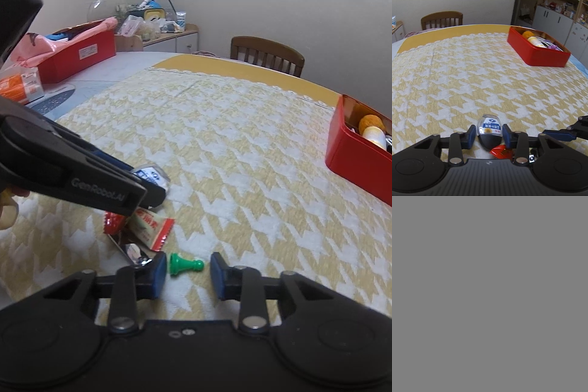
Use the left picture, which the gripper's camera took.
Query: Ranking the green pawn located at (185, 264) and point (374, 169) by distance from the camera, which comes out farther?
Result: Point (374, 169) is deeper.
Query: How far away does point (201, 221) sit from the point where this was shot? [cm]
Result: The camera is 19.8 centimetres from point (201, 221).
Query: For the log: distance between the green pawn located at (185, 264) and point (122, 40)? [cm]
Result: They're about 86.0 centimetres apart.
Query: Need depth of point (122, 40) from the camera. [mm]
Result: Estimated at 669 millimetres.
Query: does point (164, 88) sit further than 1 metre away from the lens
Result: no
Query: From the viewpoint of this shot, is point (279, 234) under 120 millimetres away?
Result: no
